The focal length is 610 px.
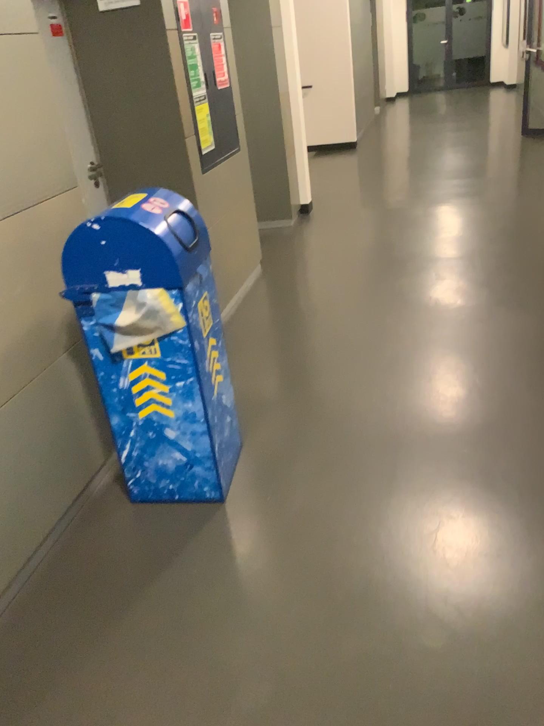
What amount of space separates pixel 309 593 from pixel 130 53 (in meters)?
2.66

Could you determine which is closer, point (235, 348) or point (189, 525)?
point (189, 525)

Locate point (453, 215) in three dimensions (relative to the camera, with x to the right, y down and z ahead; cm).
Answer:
(150, -114, 499)

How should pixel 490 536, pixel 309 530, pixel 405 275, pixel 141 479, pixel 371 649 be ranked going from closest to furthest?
pixel 371 649
pixel 490 536
pixel 309 530
pixel 141 479
pixel 405 275

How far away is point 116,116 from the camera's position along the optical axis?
3193mm

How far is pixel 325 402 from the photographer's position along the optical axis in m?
2.71

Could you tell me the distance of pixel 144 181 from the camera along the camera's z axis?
3340 mm

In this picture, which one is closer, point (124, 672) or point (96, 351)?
point (124, 672)

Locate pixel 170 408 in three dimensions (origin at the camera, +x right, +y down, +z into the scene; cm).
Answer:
(-34, 18, 208)

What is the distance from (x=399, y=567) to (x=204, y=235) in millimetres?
1219

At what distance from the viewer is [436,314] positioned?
3.35 meters

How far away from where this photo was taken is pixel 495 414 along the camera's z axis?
8.11 ft

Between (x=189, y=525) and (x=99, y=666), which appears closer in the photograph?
(x=99, y=666)

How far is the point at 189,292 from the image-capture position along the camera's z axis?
1934mm

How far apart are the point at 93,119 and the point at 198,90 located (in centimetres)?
60

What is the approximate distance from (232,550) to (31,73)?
169cm

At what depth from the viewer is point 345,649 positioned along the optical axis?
1612 mm

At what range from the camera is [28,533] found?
1.97 m

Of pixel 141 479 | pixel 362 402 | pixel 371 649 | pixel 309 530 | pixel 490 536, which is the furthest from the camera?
pixel 362 402

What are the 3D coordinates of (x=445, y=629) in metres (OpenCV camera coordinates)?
(0.47, 0.74, 1.63)

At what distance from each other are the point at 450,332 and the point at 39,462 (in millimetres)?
2093

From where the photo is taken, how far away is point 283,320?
355 centimetres

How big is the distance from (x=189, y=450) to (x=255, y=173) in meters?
3.37
